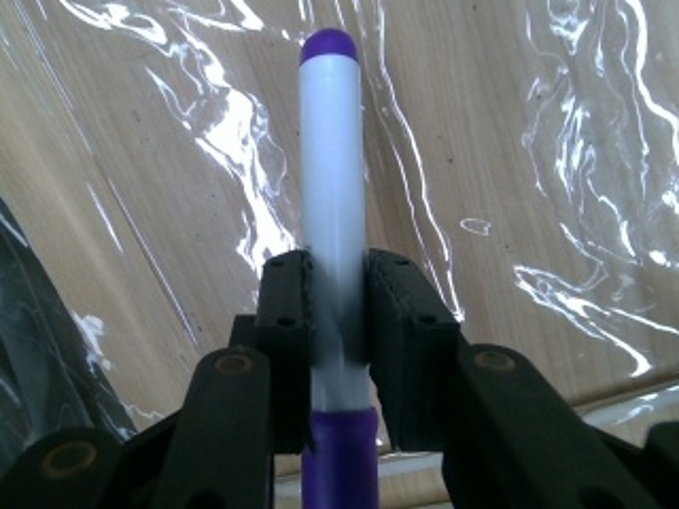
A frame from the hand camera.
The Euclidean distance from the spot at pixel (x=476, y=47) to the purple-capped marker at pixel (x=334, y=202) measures 76 mm.
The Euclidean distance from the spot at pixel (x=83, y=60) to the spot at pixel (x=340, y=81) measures 96 mm.
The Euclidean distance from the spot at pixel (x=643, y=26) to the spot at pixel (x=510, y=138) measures 46 mm.
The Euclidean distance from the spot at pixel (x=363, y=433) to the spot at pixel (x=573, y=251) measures 110 mm.
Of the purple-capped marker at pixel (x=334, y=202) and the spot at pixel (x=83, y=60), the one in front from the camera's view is the purple-capped marker at pixel (x=334, y=202).
